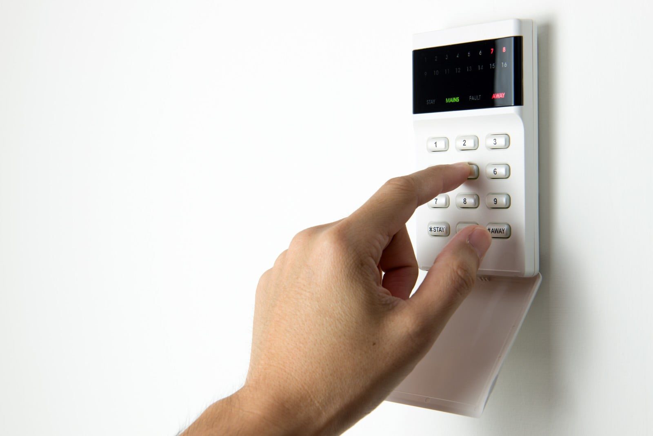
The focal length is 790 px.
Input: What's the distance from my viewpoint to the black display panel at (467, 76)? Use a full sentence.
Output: The black display panel at (467, 76) has a depth from the camera of 0.419 metres.
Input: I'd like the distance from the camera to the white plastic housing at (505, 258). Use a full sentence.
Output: Seen from the camera, the white plastic housing at (505, 258) lies at a depth of 0.421 metres.
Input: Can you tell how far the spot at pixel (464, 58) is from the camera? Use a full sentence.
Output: The distance between the lens and the spot at pixel (464, 58) is 0.422 metres.
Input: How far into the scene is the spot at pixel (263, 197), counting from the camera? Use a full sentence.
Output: Along the camera's viewing axis, the spot at pixel (263, 197) is 0.524 metres out.
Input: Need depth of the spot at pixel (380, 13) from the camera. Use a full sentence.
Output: The spot at pixel (380, 13) is at a depth of 0.474 metres.
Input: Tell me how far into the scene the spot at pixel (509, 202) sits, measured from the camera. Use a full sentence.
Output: In this image, the depth of the spot at pixel (509, 202) is roughly 0.417 metres.
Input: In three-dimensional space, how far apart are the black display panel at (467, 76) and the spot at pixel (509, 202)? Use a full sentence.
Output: The black display panel at (467, 76) and the spot at pixel (509, 202) are 0.071 metres apart.
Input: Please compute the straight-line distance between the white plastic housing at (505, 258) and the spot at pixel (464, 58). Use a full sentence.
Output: The distance separating the white plastic housing at (505, 258) and the spot at pixel (464, 58) is roughly 0.109 metres.
